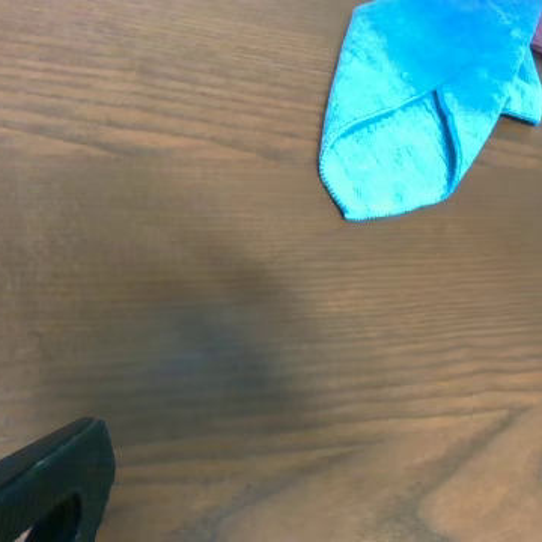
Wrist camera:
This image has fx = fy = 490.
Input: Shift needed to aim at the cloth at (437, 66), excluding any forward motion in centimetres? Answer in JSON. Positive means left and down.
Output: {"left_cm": -8.9, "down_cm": -4.6}
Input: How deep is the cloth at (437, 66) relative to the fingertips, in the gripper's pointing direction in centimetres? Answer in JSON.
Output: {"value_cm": 37.6}
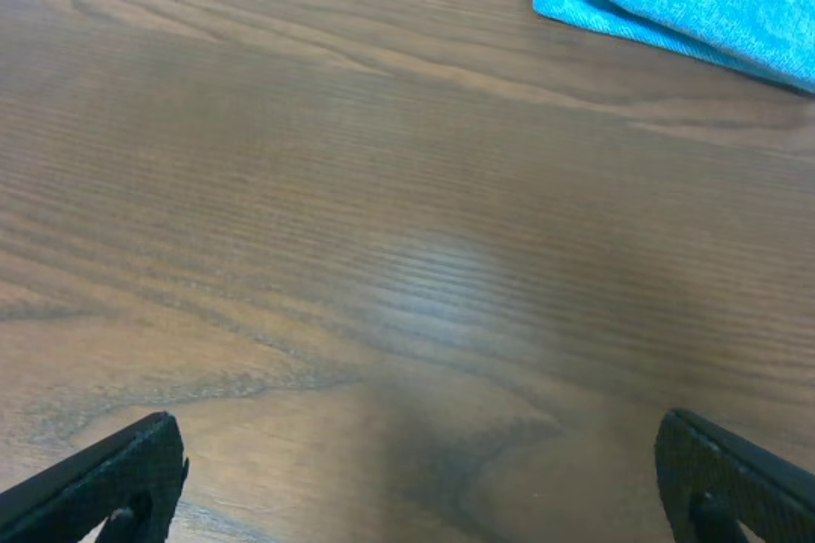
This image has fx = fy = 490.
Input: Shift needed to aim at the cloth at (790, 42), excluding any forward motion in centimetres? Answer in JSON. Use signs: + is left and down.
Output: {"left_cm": -22.8, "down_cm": -7.4}
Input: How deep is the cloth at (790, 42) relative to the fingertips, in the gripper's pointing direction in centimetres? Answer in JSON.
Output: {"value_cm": 25.6}
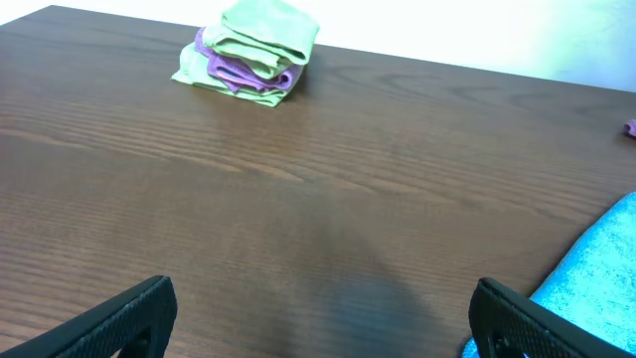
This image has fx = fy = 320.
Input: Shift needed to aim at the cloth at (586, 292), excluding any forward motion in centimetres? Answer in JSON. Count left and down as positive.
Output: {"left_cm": -20.7, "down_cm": 11.5}
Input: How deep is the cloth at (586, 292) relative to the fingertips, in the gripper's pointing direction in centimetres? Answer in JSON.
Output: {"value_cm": 11.3}
